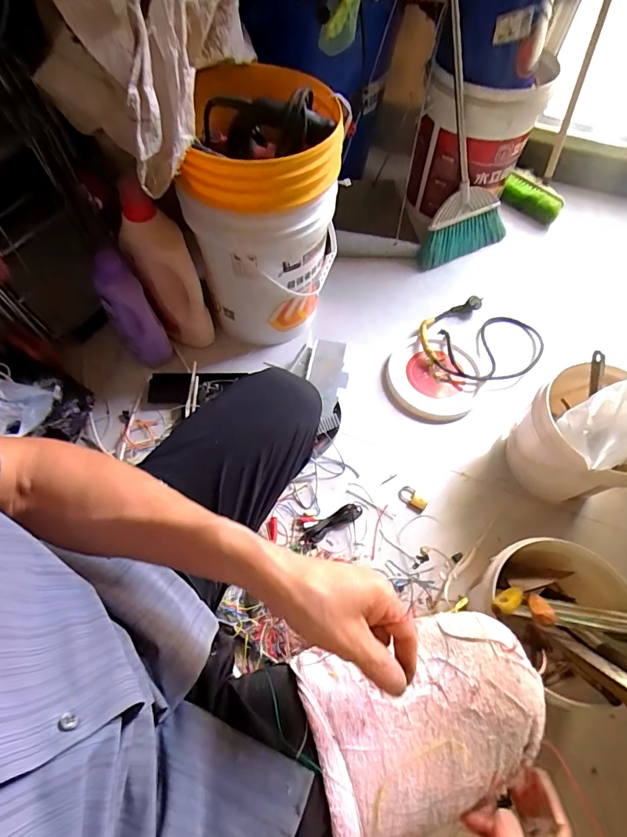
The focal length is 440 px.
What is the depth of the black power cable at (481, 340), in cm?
107.9
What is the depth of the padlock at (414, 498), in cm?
90.2
